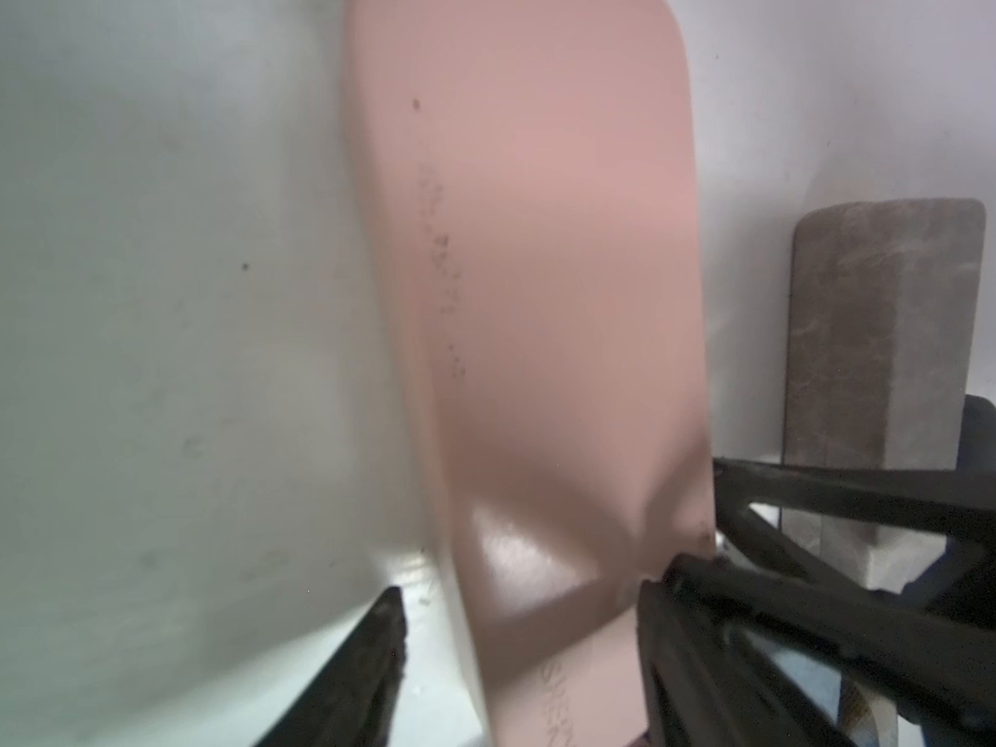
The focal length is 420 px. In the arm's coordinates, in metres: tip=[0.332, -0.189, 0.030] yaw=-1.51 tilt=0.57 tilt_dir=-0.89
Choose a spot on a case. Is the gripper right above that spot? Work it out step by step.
Case: pixel (553, 259)
Where the gripper would land: (532, 605)
Offset right in the picture ≈ 0.000 m
Offset up in the picture ≈ 0.071 m
Picture right, in the arm's axes = (cos(yaw), sin(yaw)) = (cos(-1.51), sin(-1.51)) = (0.061, -0.998)
Picture up, in the arm's axes = (-sin(yaw), cos(yaw)) = (0.998, 0.061)
Move = offset right * picture right + offset up * picture up = 0.000 * (0.061, -0.998) + 0.071 * (0.998, 0.061) = (0.071, 0.004) m
Goal = tip + move = (0.332, -0.189) + (0.071, 0.004) = (0.403, -0.185) m
Distance to move = sqrt(0.071^2 + 0.004^2) = 0.071 m
Lined up (within 0.02 m)? 0.071 >= 0.02, so no
